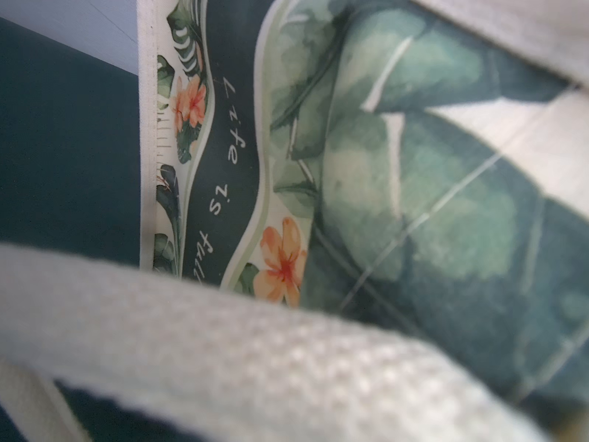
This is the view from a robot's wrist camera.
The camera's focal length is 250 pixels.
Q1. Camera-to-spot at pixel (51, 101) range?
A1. 34.9 centimetres.

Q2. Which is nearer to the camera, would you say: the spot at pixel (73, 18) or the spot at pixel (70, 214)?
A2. The spot at pixel (70, 214).

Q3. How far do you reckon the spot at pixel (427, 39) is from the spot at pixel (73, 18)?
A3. 61.1 centimetres.

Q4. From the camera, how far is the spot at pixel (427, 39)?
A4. 5.6 centimetres.

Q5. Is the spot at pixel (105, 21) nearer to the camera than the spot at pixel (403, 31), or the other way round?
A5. The spot at pixel (403, 31).

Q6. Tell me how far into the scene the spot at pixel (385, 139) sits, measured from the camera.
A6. 6.0 centimetres.

